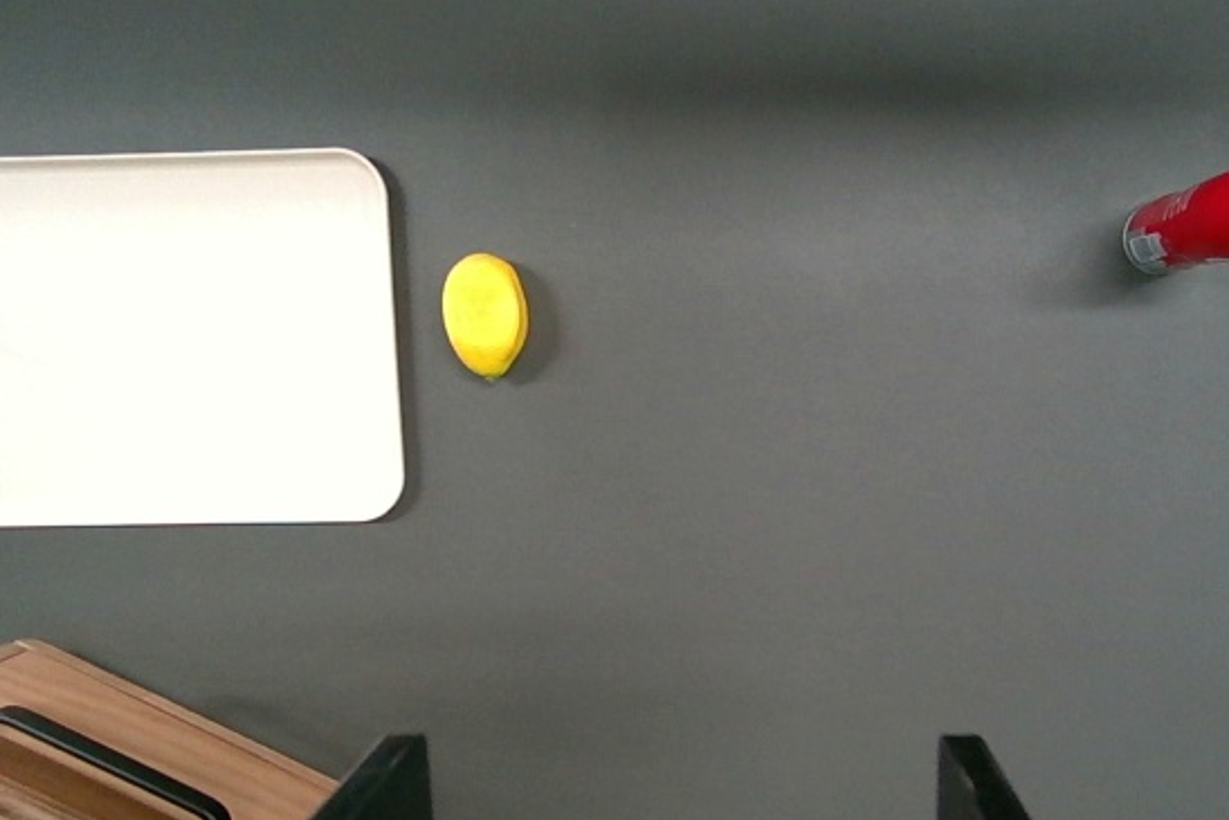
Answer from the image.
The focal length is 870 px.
The actual length of the lemon near (486,313) is close to 8 centimetres.
The real-world width of the lemon near (486,313) is close to 6 centimetres.
